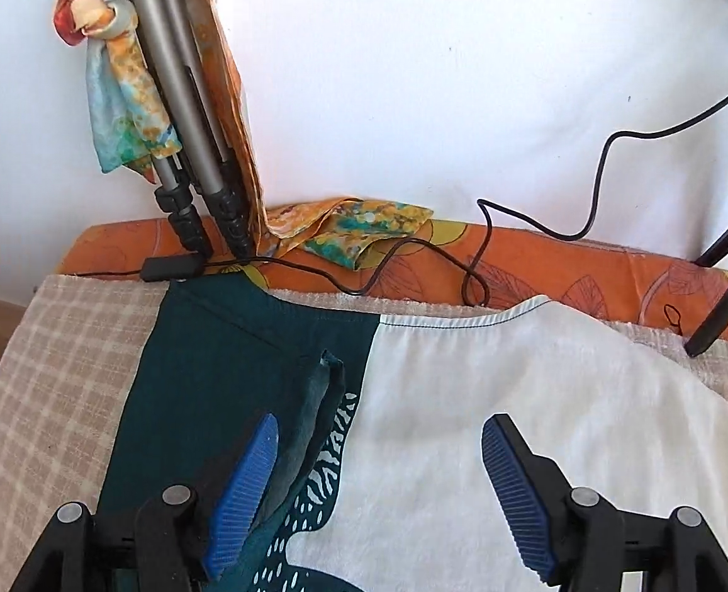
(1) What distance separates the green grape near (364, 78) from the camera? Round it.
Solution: not in this picture
